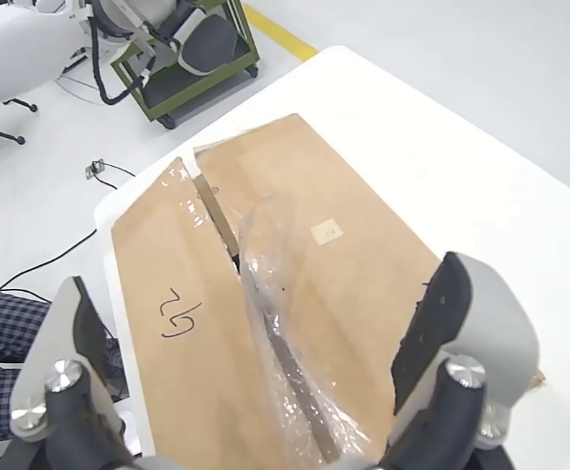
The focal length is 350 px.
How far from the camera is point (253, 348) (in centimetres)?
24.4

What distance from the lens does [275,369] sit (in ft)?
0.751

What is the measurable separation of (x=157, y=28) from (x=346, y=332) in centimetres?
32.3

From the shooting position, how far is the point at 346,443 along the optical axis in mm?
195

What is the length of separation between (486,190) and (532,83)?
4.099 ft

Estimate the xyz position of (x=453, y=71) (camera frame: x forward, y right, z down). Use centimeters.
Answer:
(148.4, 70.4, -69.0)

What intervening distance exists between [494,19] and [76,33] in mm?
1869

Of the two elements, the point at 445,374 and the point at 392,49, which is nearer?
the point at 445,374

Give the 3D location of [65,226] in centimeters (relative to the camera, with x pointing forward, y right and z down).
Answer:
(159.3, -108.5, -4.6)

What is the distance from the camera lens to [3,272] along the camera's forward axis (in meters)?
1.538

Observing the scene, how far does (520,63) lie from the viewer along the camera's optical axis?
1.401m

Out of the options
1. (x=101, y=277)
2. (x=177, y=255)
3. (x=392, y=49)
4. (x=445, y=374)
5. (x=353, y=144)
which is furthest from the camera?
(x=392, y=49)

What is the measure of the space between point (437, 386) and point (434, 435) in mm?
11

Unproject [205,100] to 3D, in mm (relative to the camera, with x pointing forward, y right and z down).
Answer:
(1834, -437, -713)

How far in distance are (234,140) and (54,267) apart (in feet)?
4.878

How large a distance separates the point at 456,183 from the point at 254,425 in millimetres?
386

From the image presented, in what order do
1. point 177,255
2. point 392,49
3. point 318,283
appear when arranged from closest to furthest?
1. point 318,283
2. point 177,255
3. point 392,49

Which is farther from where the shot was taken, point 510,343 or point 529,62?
point 529,62

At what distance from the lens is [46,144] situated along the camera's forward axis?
2082 millimetres

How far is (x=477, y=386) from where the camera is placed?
70 millimetres

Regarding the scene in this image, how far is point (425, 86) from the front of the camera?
148.2 centimetres

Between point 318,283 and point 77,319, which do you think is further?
point 318,283

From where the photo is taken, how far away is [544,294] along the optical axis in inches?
13.74
